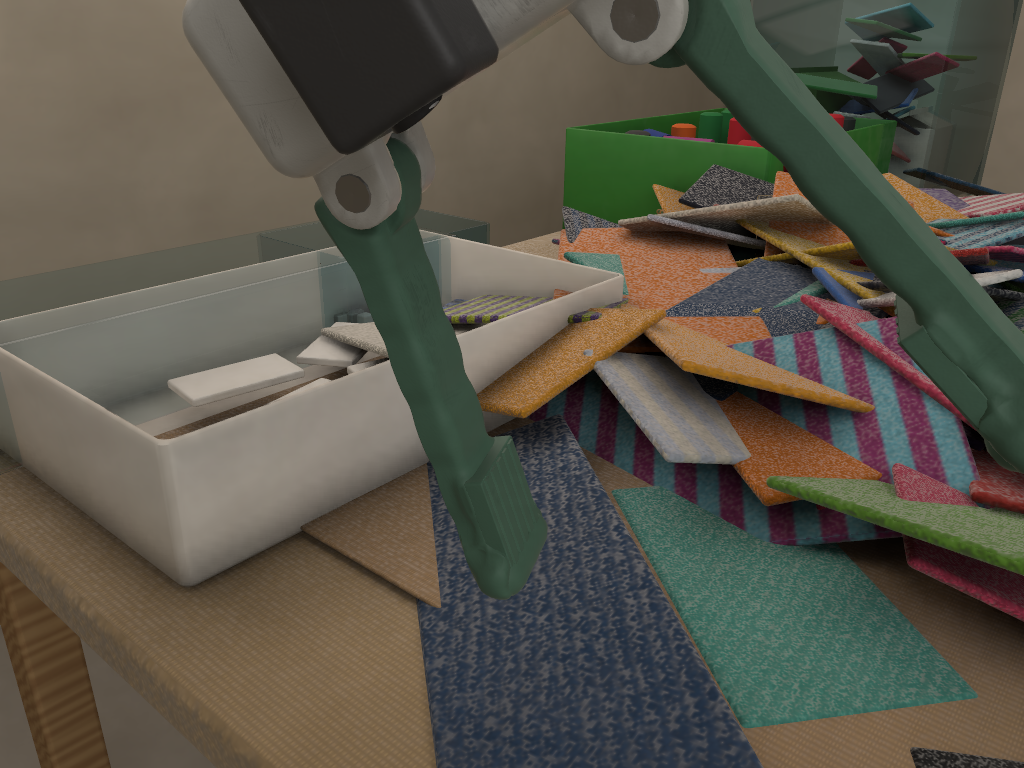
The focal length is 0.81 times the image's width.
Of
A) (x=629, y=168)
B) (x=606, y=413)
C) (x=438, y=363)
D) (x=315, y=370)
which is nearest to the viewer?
(x=438, y=363)

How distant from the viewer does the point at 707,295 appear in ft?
3.456

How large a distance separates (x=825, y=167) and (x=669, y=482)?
0.658 m

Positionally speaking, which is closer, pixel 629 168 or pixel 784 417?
pixel 784 417

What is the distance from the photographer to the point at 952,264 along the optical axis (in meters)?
0.172

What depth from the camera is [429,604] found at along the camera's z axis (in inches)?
25.04

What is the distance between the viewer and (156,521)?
2.133ft

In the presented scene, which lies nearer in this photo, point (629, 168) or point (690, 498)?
point (690, 498)

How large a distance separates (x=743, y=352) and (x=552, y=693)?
0.487 metres

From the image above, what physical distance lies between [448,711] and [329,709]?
0.079m

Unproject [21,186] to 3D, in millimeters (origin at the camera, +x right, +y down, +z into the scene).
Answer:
(-1031, -415, 1752)

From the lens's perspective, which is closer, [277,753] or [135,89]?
[277,753]

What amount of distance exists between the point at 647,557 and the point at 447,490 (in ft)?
1.606

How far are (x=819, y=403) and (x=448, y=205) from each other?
2097mm

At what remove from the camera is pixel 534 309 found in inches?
35.91

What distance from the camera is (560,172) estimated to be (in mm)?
3164

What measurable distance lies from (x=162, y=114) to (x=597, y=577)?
69.66 inches

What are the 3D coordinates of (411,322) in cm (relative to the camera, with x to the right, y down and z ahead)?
(-2.6, -1.6, 21.4)

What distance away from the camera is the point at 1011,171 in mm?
3391

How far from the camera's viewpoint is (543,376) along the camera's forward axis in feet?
2.797

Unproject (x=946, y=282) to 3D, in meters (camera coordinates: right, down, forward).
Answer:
(0.086, -0.020, 0.164)

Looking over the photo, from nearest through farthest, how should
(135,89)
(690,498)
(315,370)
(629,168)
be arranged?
(690,498) < (315,370) < (629,168) < (135,89)

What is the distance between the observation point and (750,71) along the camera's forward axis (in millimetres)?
157
